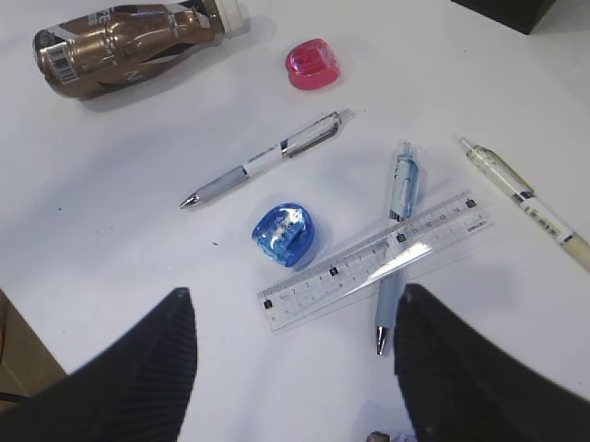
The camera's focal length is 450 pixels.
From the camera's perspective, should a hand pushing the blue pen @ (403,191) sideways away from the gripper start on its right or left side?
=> left
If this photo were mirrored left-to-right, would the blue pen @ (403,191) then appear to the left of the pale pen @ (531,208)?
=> no
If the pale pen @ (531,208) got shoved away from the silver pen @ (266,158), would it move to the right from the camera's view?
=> yes
